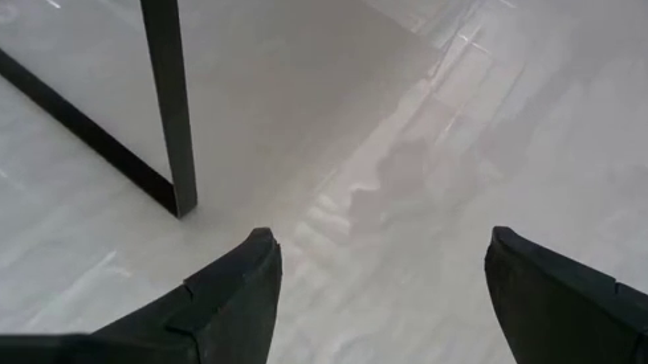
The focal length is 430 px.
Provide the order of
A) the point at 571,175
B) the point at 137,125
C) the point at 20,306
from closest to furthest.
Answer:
the point at 20,306, the point at 137,125, the point at 571,175

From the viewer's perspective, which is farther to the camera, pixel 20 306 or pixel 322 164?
pixel 322 164

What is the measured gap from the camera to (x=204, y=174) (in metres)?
0.232

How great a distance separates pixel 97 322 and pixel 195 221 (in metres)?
0.060

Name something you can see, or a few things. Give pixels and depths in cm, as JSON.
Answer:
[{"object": "black shelf leg", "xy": [159, 66], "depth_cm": 13.4}]

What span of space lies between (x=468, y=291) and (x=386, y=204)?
0.063 metres

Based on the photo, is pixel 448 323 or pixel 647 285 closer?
pixel 448 323

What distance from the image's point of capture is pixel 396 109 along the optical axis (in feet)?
0.931

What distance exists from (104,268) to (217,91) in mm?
121

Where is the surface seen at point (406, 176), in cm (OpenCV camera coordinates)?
(4.9, -0.3, 25.5)

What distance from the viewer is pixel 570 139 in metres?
0.298

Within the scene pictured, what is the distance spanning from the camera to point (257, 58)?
0.287m

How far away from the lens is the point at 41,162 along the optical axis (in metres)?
0.219

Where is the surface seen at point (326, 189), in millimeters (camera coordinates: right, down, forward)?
(2, 4, 240)

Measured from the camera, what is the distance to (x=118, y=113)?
0.797ft

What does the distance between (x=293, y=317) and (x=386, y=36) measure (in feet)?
0.728

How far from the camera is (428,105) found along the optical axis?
0.291m

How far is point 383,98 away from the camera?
0.287 metres
